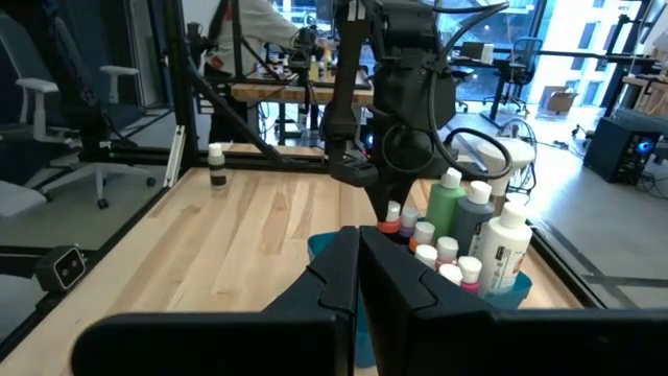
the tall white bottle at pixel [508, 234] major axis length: 11.4 centimeters
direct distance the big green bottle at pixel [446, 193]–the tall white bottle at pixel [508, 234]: 10.8 centimeters
